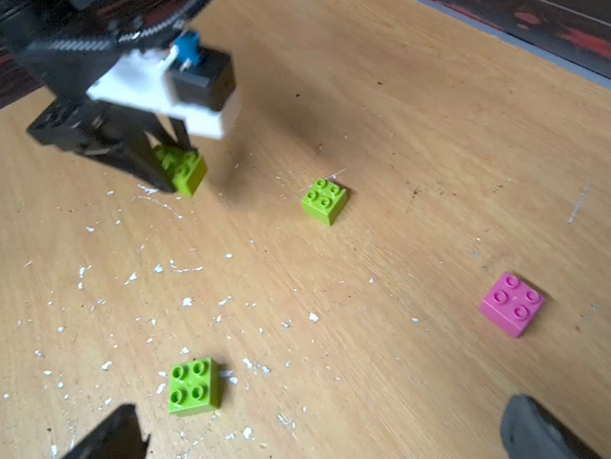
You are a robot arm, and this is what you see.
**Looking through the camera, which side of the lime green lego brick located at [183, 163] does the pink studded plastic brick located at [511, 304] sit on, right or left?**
Right.

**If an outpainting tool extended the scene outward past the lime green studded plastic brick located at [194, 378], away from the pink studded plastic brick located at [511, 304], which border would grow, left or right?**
Left.

